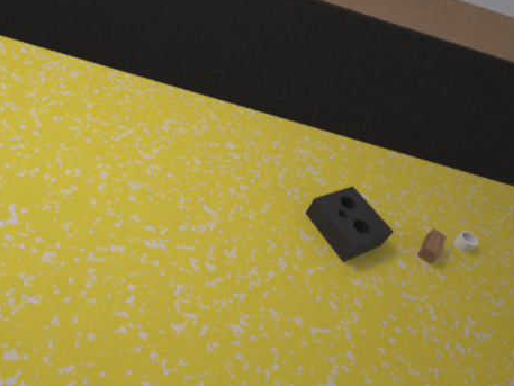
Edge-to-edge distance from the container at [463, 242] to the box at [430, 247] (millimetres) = 40
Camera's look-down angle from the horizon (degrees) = 44
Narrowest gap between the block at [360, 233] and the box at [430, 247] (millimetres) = 64
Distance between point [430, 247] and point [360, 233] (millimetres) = 136
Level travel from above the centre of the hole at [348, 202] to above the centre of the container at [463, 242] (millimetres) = 242
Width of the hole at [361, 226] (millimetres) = 29
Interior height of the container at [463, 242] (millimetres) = 15
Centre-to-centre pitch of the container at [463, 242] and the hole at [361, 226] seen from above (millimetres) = 230
